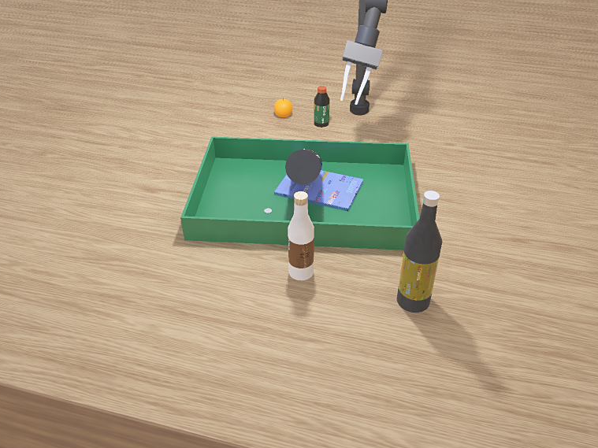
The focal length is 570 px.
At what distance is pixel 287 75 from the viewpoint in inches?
88.64

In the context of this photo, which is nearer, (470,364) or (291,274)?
(470,364)

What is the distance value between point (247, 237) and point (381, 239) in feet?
1.124

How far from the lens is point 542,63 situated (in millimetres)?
2330

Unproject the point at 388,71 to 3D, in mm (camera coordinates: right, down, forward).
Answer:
(358, -615, 2276)

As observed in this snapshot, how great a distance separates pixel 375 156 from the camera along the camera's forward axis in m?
1.730

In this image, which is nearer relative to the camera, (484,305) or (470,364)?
(470,364)

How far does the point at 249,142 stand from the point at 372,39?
471mm

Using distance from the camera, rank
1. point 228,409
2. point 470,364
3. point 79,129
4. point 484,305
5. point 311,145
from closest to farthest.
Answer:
point 228,409
point 470,364
point 484,305
point 311,145
point 79,129

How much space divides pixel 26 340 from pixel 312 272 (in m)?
0.648

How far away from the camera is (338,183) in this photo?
1648 mm

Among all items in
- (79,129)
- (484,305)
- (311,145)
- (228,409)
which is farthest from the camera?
(79,129)

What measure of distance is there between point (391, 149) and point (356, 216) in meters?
0.290

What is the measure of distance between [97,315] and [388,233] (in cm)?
71.3

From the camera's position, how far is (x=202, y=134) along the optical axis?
1897 mm

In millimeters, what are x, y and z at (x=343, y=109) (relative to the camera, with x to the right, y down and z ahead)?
(161, -409, 2026)

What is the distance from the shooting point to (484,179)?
1.686m

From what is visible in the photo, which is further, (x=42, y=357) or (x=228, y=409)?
(x=42, y=357)

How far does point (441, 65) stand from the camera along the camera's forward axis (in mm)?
2316

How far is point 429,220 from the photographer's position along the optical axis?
3.738 ft

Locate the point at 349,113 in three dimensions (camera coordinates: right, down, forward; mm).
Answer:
(178, -390, 2003)

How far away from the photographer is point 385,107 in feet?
6.686

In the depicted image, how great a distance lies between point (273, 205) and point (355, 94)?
610 millimetres
